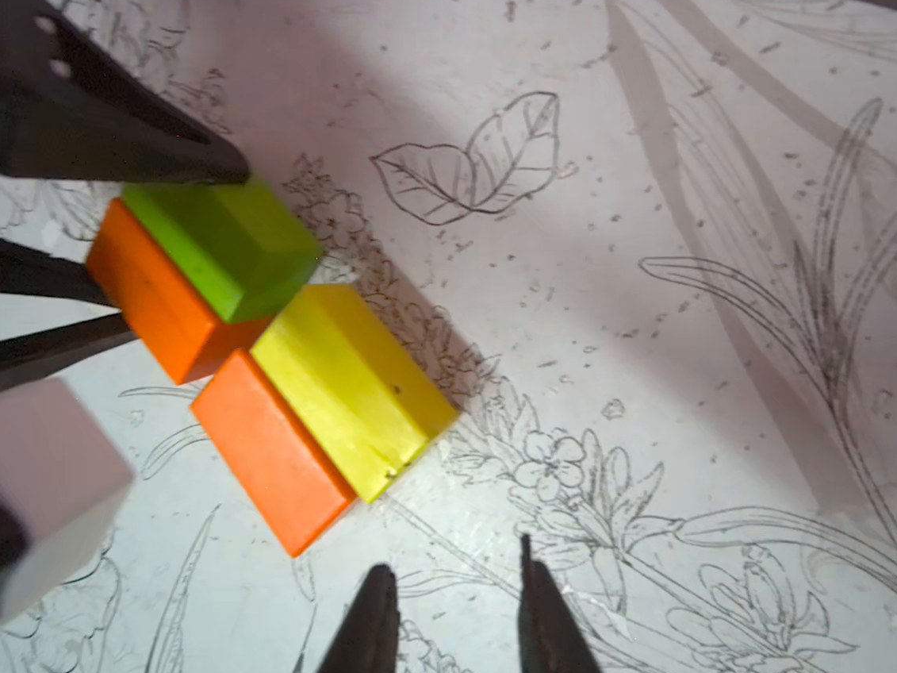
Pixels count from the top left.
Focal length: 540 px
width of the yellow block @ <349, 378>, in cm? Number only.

3.8

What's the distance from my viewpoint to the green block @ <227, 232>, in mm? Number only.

171

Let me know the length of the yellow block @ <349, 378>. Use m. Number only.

0.059

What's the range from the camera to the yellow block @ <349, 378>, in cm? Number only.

16.2

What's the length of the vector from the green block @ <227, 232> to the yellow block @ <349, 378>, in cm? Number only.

5.9

